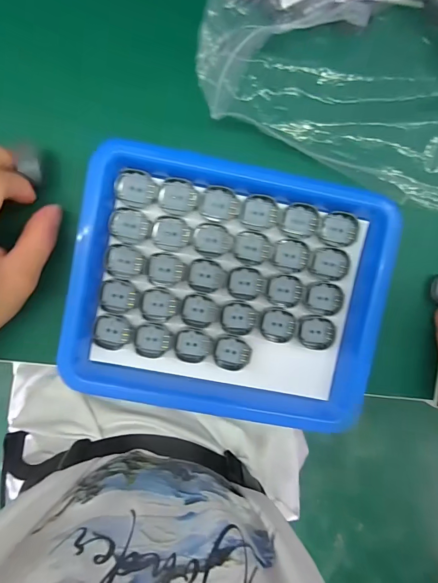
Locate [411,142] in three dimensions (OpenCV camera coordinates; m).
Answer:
(0.145, -0.113, 0.277)

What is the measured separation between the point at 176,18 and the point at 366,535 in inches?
52.76

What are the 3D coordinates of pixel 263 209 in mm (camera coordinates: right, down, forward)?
(32, -59, 263)

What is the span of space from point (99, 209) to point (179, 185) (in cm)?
5.7

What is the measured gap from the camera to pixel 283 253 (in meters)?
0.269

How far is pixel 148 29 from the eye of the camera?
0.943 ft

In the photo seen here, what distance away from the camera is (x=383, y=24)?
0.269 metres

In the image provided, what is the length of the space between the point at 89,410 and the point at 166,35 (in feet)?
1.103

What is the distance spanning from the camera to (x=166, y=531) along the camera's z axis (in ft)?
0.803

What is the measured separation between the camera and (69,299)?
0.247 metres

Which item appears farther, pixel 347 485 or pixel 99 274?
pixel 347 485

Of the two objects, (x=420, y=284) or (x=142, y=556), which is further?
(x=420, y=284)

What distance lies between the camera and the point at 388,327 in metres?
0.319

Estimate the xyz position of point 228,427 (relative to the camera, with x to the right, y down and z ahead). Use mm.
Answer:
(10, 136, 366)

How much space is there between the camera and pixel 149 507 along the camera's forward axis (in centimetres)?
25.7

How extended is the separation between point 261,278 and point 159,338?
0.087m

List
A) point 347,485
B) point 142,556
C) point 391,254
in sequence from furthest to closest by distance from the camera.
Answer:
1. point 347,485
2. point 391,254
3. point 142,556

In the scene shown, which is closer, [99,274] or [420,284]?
[99,274]

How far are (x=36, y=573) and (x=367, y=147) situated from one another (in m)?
0.347

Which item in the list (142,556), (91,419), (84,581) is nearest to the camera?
(84,581)

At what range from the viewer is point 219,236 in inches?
10.38

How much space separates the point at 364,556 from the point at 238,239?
1.278 m

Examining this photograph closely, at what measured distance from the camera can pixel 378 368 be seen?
0.322 meters
